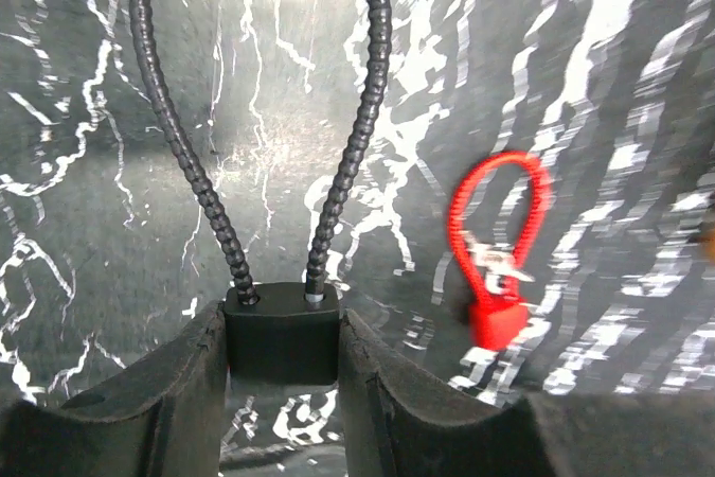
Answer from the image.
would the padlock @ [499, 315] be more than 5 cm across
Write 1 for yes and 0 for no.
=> 0
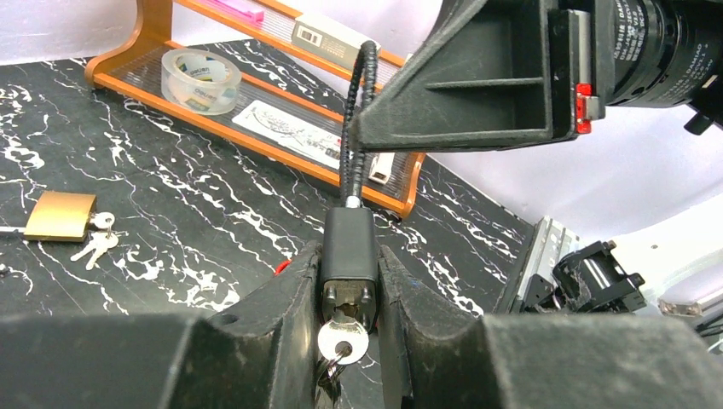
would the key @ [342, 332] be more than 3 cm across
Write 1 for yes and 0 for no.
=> 0
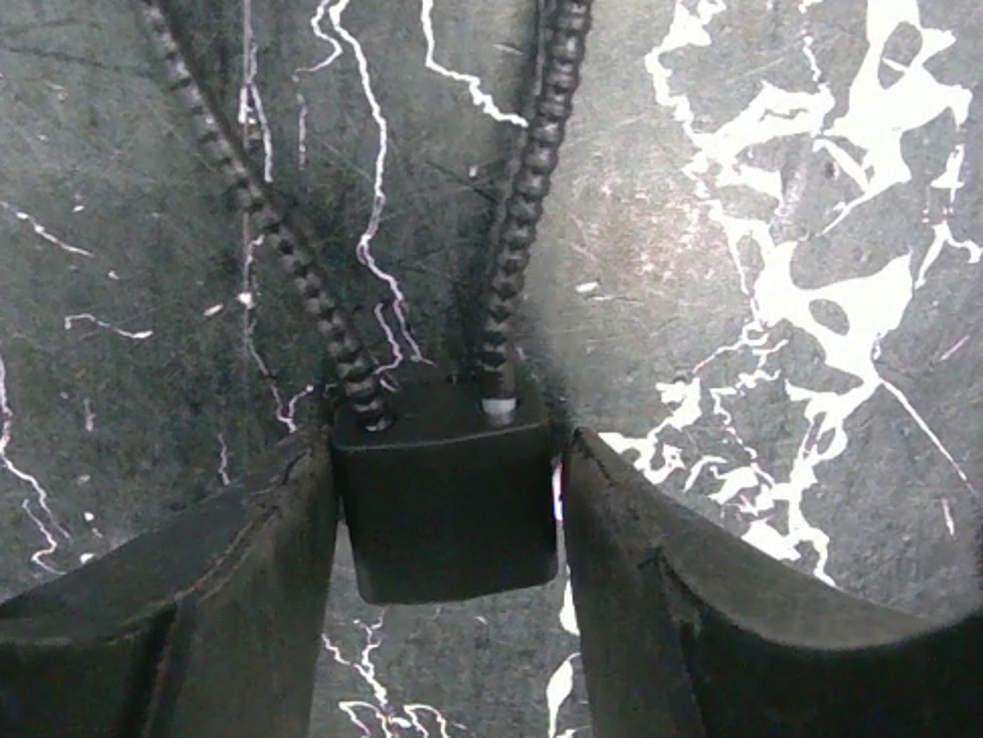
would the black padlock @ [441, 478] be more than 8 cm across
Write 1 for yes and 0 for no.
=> 0
